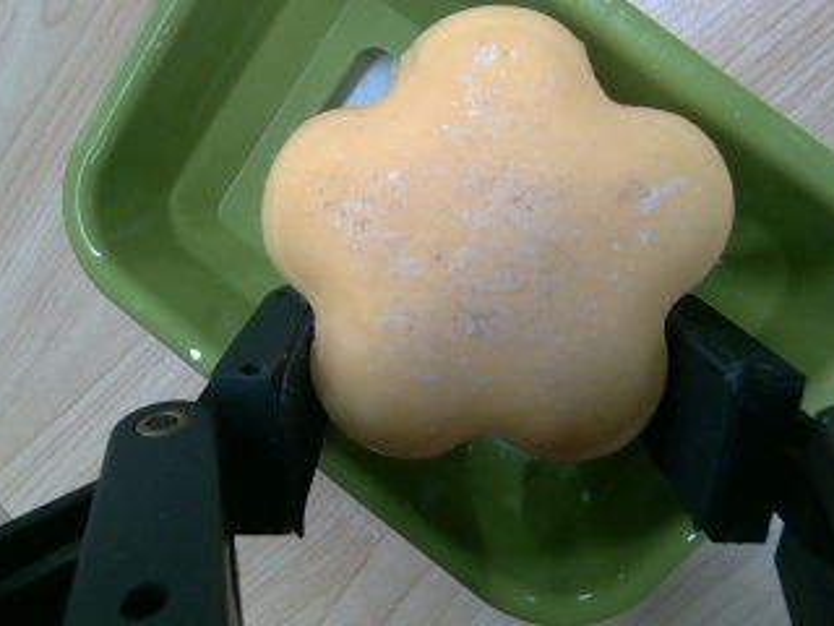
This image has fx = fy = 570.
For my lab report, what is the width of the flower-shaped orange soap? I need it in inches.
=> ~2.3 in
How far back from the lens is the flower-shaped orange soap? I need it in inches.
=> ~2.7 in
